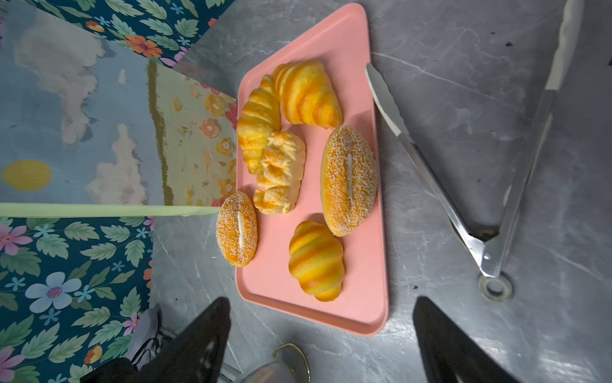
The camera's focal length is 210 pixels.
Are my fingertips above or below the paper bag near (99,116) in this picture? below
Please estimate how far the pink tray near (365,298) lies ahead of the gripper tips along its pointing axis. about 10.1 centimetres
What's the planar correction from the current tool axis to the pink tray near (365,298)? right 5.3 centimetres, down 12.9 centimetres
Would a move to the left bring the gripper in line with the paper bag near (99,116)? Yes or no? yes
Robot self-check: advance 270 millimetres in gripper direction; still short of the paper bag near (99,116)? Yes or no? no
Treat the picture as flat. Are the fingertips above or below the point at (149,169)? below
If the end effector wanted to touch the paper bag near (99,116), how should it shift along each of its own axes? left 26.1 centimetres, up 4.0 centimetres, forward 20.5 centimetres
